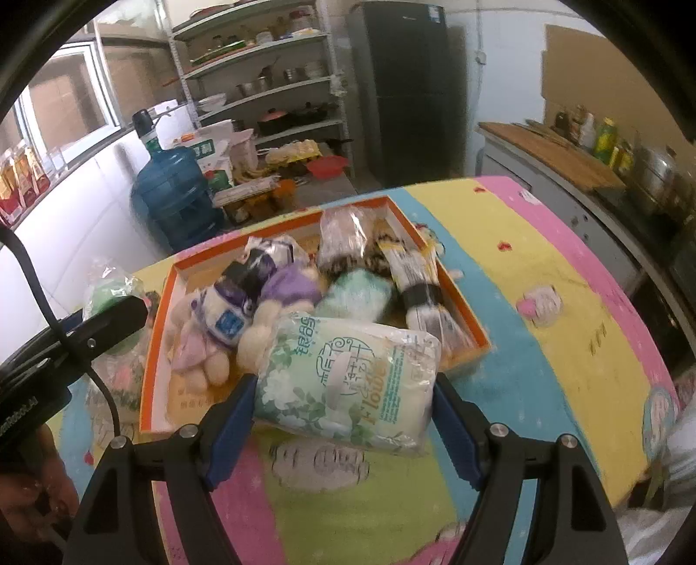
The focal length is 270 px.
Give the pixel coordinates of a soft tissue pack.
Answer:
(348, 383)

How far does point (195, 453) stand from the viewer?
6.4cm

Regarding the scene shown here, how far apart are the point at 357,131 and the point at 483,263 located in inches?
80.01

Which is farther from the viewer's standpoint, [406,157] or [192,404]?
[406,157]

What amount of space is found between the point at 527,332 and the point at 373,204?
23.0 cm

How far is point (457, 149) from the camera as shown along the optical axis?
170.7 centimetres

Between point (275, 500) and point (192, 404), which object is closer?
point (275, 500)

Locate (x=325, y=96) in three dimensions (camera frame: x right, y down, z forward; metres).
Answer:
(-0.151, -1.598, 1.601)

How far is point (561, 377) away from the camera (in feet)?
0.56

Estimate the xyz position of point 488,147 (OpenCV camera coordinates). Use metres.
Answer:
(0.603, -0.658, 0.863)

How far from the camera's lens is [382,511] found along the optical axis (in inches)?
5.62

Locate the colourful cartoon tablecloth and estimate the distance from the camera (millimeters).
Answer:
(543, 277), 238 millimeters

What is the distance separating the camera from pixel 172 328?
0.870ft

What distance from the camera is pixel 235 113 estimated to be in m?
1.49

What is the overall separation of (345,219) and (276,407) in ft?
0.62

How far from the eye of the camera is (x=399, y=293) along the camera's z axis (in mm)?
213

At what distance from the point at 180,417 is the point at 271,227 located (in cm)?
23.6

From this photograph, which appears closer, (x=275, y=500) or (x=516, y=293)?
(x=275, y=500)

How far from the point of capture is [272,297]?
21.5 centimetres
